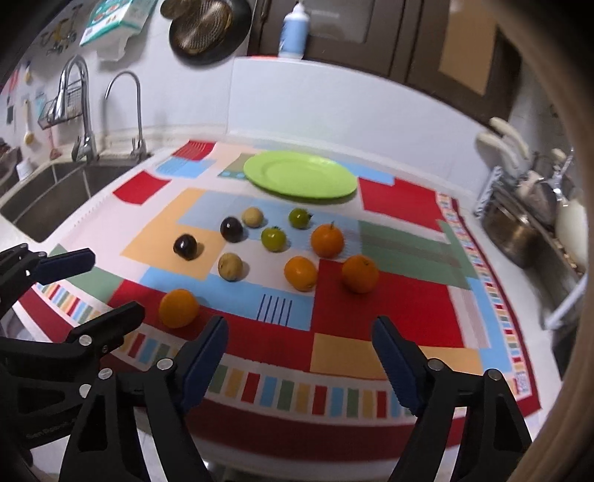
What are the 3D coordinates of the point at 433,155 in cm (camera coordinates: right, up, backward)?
(33.3, 24.9, -46.3)

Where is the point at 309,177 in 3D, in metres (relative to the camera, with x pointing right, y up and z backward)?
(0.018, 0.152, -0.433)

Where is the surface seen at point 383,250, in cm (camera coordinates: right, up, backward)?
(11.6, 0.6, -30.4)

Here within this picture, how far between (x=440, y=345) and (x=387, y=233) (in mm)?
194

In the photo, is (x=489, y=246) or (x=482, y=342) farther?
(x=489, y=246)

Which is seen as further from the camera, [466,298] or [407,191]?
[407,191]

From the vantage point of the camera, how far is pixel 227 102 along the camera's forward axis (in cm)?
44.8

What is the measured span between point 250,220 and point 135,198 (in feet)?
0.743

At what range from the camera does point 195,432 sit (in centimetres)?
11.3

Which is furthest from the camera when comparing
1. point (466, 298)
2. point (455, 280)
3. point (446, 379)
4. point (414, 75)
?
point (414, 75)

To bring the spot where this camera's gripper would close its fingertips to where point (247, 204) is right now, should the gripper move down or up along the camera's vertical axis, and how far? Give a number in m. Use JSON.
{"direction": "up", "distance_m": 0.112}

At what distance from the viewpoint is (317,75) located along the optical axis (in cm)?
38.9

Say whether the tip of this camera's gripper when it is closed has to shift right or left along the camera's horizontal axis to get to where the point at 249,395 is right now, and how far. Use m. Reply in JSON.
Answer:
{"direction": "left", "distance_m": 0.039}

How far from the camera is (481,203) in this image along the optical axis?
0.477m

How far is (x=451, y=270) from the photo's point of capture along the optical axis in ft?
0.988

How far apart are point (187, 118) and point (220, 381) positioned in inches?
24.26

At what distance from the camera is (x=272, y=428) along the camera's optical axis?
0.129 meters

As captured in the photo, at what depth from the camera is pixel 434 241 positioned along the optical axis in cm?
35.2

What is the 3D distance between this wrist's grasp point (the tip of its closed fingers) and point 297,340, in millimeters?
70

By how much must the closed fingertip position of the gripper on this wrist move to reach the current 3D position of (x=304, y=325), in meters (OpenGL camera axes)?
(0.002, -0.028, -0.072)

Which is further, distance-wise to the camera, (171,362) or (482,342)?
(482,342)

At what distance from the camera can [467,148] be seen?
42.3 cm

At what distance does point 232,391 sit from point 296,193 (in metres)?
0.287

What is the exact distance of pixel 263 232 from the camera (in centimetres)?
25.9

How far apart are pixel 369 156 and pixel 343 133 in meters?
0.083

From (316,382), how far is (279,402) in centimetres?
3.4

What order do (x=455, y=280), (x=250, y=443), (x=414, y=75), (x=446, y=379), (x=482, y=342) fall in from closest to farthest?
(x=446, y=379)
(x=250, y=443)
(x=482, y=342)
(x=455, y=280)
(x=414, y=75)
